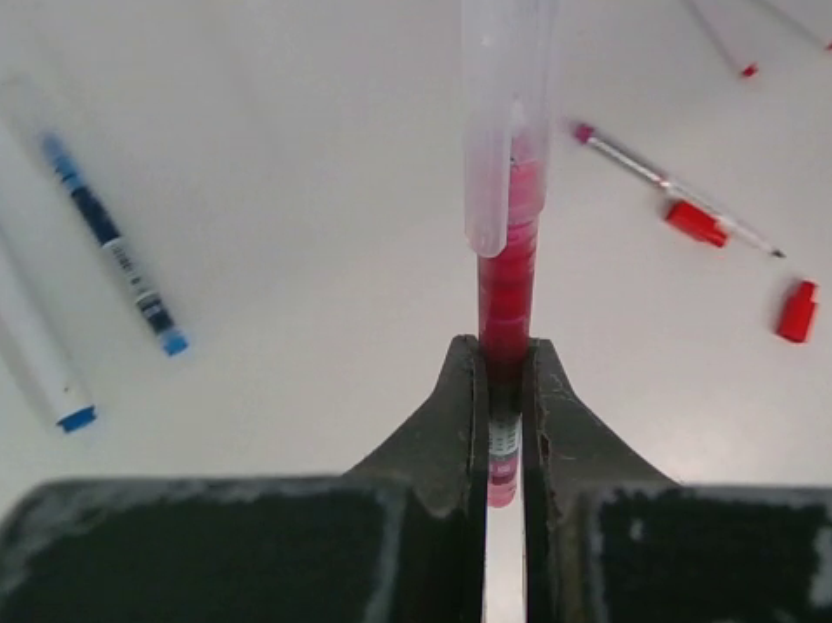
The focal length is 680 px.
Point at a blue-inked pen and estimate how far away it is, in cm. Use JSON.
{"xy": [23, 105], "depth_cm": 30.7}
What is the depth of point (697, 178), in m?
0.377
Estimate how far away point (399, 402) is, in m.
0.325
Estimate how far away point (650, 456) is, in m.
0.348
